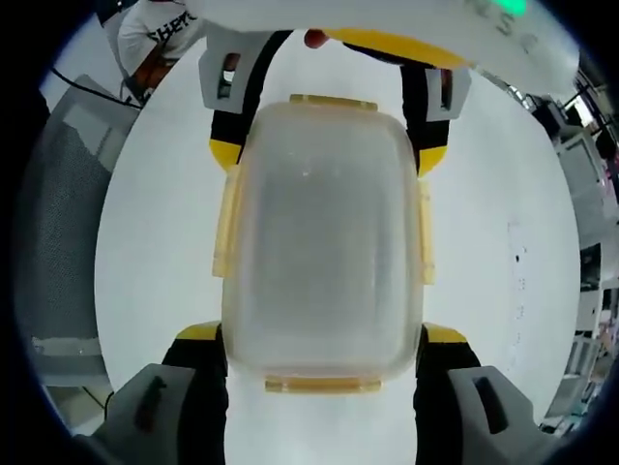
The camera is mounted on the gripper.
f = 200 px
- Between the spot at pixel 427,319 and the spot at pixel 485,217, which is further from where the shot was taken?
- The spot at pixel 485,217.
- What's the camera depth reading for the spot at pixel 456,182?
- 19.7 cm.
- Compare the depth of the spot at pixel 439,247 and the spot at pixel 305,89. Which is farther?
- The spot at pixel 305,89.
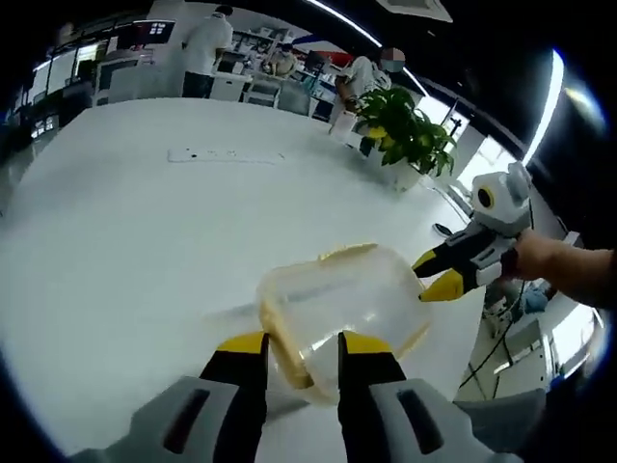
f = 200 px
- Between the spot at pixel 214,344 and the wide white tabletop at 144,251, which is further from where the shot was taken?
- The wide white tabletop at 144,251.
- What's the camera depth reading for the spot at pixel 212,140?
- 39.9 cm.
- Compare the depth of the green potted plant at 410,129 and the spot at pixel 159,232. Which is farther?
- The green potted plant at 410,129.
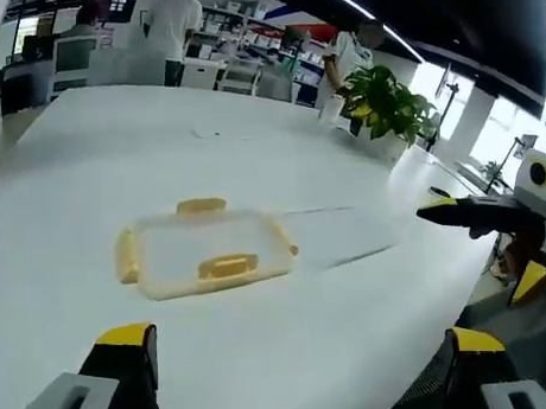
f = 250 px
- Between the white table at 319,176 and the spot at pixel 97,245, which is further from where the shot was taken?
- The white table at 319,176.
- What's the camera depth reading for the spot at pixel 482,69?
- 339.9 cm.
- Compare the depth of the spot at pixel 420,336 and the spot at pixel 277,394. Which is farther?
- The spot at pixel 420,336.
